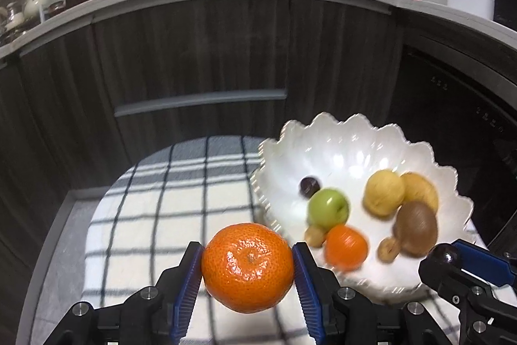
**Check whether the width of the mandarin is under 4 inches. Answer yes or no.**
Yes.

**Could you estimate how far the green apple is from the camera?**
The depth is 9.6 inches.

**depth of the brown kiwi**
About 8.5 inches from the camera.

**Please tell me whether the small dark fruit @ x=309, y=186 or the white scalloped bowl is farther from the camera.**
The white scalloped bowl is more distant.

